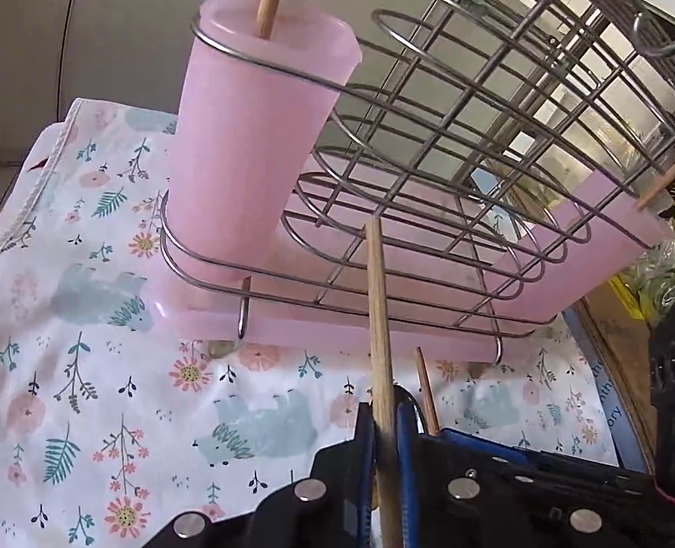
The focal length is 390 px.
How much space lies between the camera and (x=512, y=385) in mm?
283

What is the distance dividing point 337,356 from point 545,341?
0.211 metres

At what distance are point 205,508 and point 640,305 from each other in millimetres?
576

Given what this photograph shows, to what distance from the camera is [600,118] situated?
1.407ft

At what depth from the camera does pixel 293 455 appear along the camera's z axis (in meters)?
0.188

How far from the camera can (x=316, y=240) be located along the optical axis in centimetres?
23.7

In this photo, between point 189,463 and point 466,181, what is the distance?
1.805ft

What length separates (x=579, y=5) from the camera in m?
0.749

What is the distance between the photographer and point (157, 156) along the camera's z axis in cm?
27.5

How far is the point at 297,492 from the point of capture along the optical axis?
7.6 cm

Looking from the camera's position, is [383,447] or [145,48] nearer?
[383,447]

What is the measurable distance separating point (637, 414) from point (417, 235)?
297 millimetres

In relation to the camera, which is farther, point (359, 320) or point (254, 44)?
point (359, 320)

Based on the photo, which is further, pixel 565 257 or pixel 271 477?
pixel 565 257

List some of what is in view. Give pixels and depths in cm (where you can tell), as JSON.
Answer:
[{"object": "matt pink plastic cup", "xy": [257, 138], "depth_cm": 12.9}, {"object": "wooden chopstick", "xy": [384, 367], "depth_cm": 12.1}, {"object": "shiny metal wire rack", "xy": [454, 151]}]

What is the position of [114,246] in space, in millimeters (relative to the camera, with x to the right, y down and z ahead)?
(-143, -21, 222)

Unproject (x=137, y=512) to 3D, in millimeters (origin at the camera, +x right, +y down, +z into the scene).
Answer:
(-98, 106, 141)

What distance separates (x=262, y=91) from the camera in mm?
112
